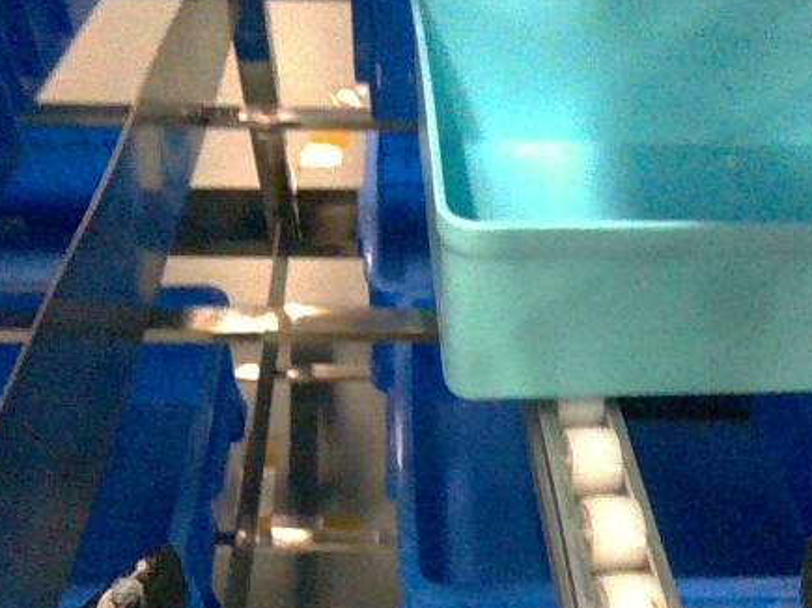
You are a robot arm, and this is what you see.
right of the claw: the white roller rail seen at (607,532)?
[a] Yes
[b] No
[a]

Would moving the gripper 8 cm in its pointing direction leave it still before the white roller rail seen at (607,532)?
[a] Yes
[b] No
[a]

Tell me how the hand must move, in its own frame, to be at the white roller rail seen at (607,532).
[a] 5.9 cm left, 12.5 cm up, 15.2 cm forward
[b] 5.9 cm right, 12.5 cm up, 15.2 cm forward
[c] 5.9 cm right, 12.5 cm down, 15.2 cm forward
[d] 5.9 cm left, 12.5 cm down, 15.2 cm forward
[c]

